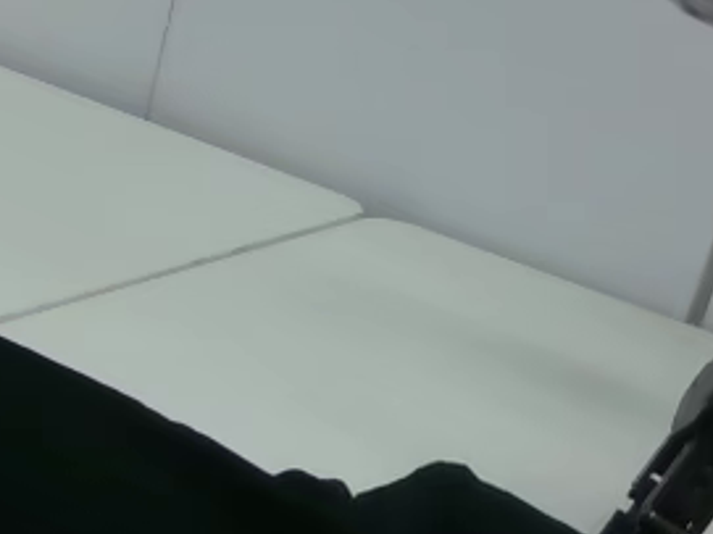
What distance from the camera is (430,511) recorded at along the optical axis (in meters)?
0.593

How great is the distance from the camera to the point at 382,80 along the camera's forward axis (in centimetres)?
101.2

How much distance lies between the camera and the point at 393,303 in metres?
0.844

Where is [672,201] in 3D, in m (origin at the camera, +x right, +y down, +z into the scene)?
(0.179, -0.038, 0.954)

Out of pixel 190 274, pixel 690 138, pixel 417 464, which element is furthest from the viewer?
pixel 690 138

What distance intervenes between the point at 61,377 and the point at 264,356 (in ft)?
0.407

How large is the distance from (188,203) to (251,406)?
279 mm

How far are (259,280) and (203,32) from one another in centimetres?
28.7

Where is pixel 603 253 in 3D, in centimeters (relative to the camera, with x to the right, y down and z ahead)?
(14.4, -0.8, 97.5)

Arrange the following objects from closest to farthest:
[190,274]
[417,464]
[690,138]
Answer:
[417,464]
[190,274]
[690,138]

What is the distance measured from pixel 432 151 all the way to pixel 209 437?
439 millimetres

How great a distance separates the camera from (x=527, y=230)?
0.991m

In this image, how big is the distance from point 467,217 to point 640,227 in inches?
4.11

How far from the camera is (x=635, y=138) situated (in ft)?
3.139

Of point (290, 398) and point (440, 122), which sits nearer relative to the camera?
point (290, 398)

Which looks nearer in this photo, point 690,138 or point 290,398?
point 290,398

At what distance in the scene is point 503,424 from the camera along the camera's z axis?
2.352ft

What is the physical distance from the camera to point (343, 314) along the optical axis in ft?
2.639

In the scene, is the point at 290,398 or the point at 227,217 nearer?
the point at 290,398

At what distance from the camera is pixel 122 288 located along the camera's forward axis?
0.756 metres

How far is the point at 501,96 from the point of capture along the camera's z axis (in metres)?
0.984

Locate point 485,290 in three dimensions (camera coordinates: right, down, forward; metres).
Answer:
(0.071, 0.013, 0.910)

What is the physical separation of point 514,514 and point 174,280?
24.4 cm
